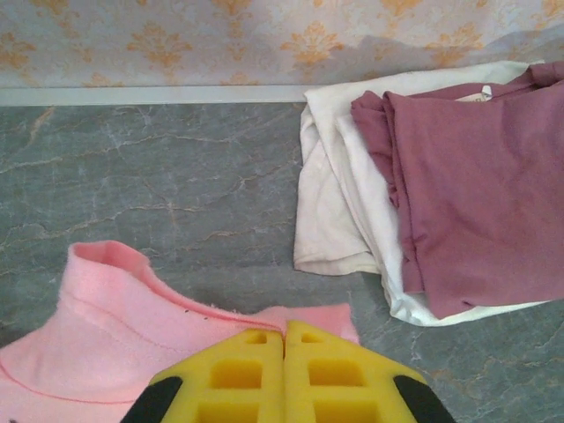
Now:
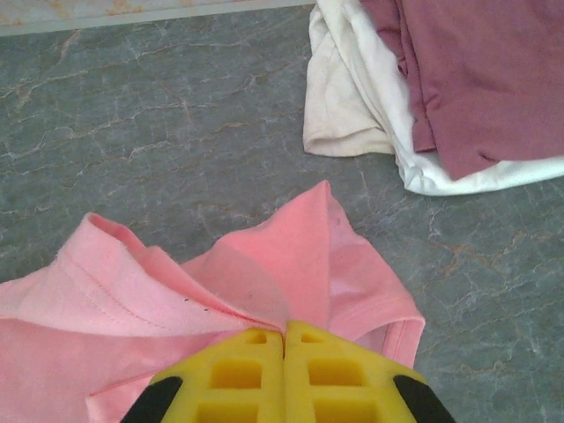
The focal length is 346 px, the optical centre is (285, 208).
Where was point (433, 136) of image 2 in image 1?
[421, 277]
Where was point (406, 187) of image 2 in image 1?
[392, 314]
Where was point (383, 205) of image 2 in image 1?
[369, 328]
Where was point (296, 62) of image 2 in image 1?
[286, 166]
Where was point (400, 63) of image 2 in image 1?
[391, 195]
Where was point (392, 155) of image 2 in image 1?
[378, 275]
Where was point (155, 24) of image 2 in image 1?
[138, 109]
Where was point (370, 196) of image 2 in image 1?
[357, 317]
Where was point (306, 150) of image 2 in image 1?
[296, 267]
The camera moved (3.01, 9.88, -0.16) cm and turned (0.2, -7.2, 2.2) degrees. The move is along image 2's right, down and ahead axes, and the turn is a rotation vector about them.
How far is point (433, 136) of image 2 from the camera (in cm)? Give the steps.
Match in image 1: (421, 277)
Lens distortion: small
With the camera's turn undone = (421, 277) rotated by (-0.2, 7.2, -2.2) degrees = (477, 276)
Disparity in y = 276 − 136 = 140 px
Pixels from centre = 276 − 208 = 68 px
Depth = (focal length × move down − pixels from centre × move ahead) ÷ disparity = (346 × 9.88 − 68 × (-0.16)) ÷ 140 = (3418.48 − (-10.88)) ÷ 140 = 3429.36 ÷ 140 = 24.5 cm
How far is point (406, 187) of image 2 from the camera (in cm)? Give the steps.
Match in image 1: (392, 314)
Lens distortion: small
With the camera's turn undone = (392, 314) rotated by (-0.2, 7.2, -2.2) degrees = (446, 315)
Disparity in y = 315 − 187 = 128 px
Pixels from centre = 315 − 208 = 107 px
Depth = (focal length × move down − pixels from centre × move ahead) ÷ disparity = (346 × 9.88 − 107 × (-0.16)) ÷ 128 = (3418.48 − (-17.12)) ÷ 128 = 3435.6 ÷ 128 = 26.8 cm
